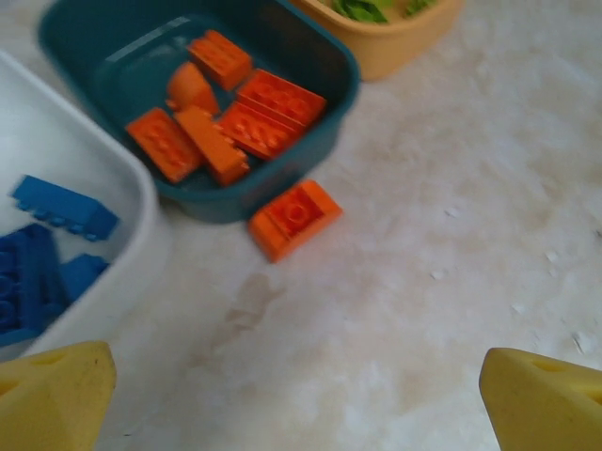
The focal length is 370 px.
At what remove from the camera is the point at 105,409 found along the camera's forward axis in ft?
0.302

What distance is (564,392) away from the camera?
68mm

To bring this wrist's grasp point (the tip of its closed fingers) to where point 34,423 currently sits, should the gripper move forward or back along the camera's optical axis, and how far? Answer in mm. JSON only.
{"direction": "back", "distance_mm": 26}

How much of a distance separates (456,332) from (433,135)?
158 mm

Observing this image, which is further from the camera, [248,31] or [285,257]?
[248,31]

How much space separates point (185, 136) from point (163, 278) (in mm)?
111

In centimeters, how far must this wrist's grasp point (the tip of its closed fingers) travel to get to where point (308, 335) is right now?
15.3

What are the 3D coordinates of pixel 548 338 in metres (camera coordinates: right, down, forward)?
(0.163, 0.071, 0.235)

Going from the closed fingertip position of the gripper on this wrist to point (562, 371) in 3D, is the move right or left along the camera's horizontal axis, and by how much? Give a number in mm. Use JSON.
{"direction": "right", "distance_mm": 55}

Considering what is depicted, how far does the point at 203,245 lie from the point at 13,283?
0.116 metres

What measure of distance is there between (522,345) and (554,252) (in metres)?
0.073

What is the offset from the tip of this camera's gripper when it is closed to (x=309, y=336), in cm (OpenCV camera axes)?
(0.9, 3.7, 14.8)

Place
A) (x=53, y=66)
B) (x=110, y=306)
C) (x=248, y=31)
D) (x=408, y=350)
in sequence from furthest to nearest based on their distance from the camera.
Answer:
(x=248, y=31) > (x=53, y=66) > (x=408, y=350) > (x=110, y=306)

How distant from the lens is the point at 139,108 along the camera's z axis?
0.323 meters

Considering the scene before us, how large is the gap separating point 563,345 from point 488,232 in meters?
0.085

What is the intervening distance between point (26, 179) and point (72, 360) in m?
0.236

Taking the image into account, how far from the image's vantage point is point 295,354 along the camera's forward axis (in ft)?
0.781

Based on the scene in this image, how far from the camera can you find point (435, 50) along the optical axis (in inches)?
13.48

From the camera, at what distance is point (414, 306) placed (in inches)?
9.73

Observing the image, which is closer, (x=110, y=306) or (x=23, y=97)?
(x=110, y=306)

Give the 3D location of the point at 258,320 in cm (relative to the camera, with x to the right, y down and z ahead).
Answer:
(-2.4, 6.2, 24.8)

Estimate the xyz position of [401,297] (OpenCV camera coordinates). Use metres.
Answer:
(0.072, 0.046, 0.250)

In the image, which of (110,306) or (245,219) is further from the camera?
(245,219)

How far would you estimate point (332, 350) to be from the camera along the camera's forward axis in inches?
9.37

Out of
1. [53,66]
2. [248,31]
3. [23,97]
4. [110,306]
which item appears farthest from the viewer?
[248,31]

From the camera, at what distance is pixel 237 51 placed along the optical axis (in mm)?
319

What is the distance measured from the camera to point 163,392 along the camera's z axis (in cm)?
23.2
